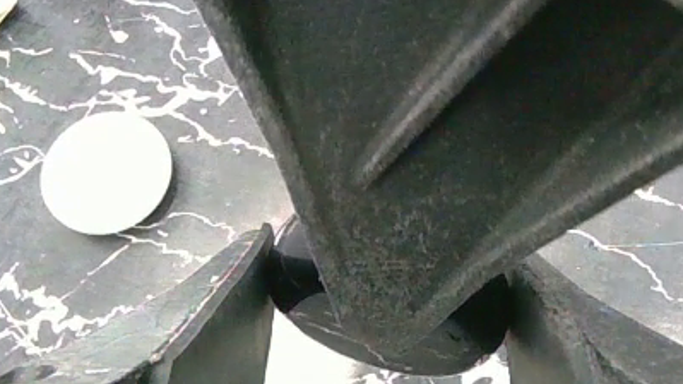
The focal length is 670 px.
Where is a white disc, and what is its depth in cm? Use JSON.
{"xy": [106, 172], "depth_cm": 25.8}
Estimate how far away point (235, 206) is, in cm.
26.3
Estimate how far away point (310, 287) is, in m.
0.121
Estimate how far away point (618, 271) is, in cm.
23.7
